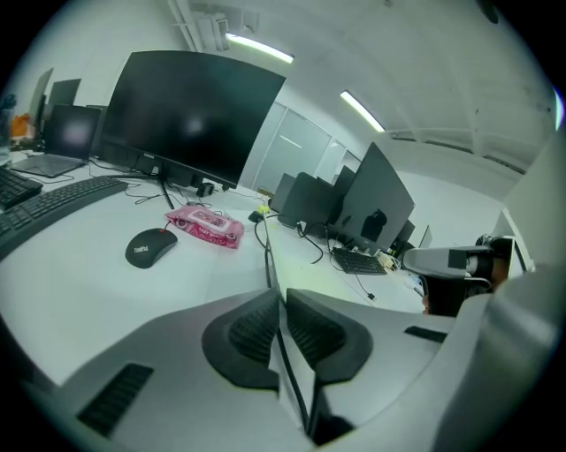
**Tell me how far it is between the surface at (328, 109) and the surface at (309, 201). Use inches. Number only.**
138.3

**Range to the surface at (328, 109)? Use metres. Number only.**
2.602

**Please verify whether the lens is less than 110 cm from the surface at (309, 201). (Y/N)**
Y

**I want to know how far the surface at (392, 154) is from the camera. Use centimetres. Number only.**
305.0

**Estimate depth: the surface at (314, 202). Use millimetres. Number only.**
601

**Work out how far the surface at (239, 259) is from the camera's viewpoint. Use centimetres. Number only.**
28.0

